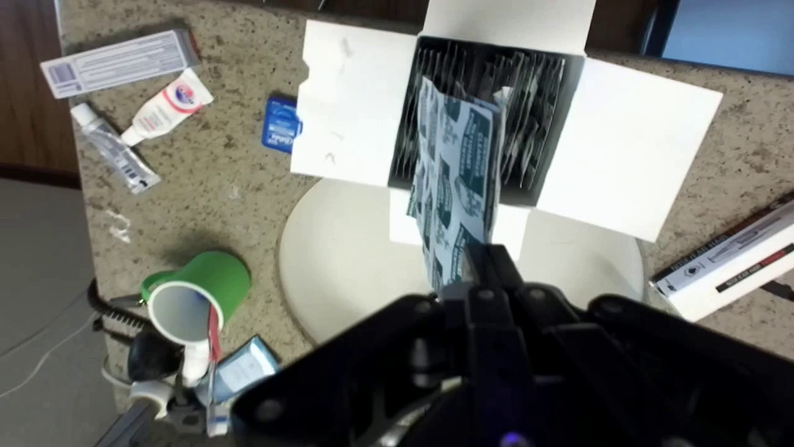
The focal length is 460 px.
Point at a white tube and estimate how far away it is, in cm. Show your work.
Position in the image: (166, 108)
Edges: (123, 140), (202, 83)
Apparent span = √((202 − 123)² + (140 − 83)²) = 97 px
True span ≈ 10.2 cm
Distance = focal length × true span ÷ apparent span = 460 × 10.2 ÷ 97 = 48.4 cm
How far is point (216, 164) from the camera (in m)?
0.473
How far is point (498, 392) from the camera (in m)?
0.082
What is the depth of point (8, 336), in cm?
72.3
